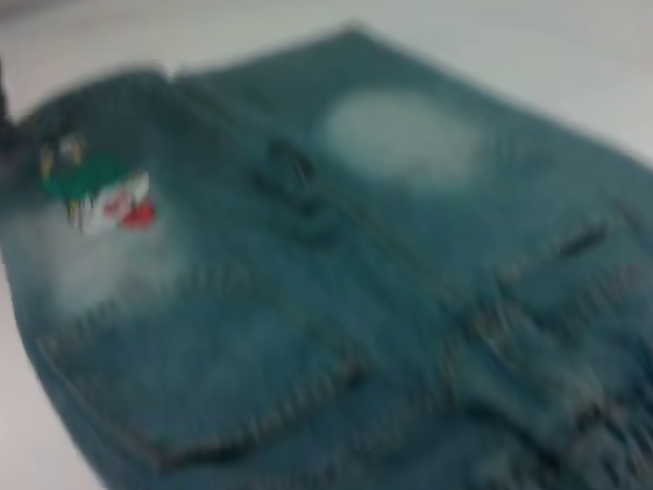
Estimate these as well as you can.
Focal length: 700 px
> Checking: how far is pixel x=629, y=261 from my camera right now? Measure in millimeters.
373
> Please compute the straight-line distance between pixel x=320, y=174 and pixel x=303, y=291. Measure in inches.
4.2
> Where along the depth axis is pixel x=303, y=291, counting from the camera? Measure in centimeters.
39.7
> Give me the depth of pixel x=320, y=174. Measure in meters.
0.474
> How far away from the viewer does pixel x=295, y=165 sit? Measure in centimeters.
47.9
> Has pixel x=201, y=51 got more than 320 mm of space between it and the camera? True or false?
true
